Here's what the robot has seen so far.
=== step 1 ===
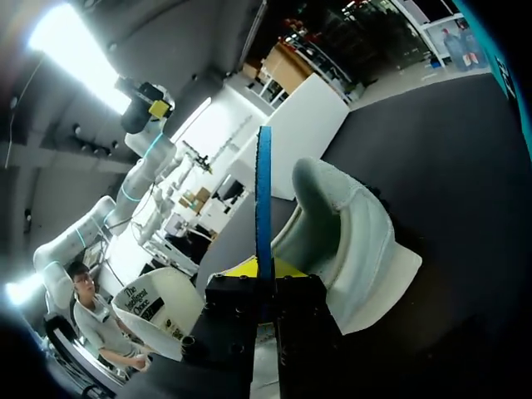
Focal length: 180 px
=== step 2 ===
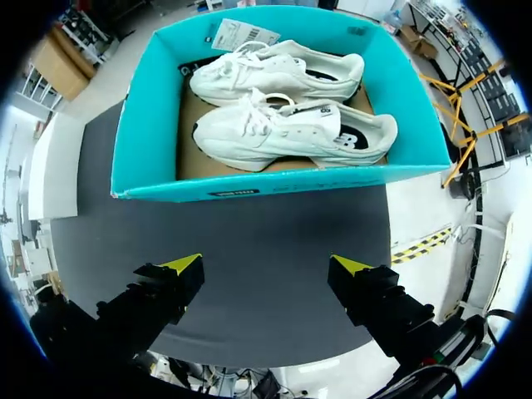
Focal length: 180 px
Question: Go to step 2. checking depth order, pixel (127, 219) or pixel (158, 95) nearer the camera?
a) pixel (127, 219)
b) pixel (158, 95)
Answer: b

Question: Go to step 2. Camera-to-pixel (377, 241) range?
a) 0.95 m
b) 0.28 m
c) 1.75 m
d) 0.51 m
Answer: b

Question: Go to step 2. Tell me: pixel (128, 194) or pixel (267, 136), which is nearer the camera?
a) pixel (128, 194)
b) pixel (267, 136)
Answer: a

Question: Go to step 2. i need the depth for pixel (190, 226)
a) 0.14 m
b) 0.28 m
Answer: b

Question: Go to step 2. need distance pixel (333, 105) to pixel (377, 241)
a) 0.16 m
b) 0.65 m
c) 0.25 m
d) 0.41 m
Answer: c

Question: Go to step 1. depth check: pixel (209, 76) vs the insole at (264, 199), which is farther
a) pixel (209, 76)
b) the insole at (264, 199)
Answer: a

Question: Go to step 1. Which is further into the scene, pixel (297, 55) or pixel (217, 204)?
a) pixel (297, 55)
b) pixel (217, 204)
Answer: b

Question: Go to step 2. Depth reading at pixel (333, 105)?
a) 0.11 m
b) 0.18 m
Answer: b

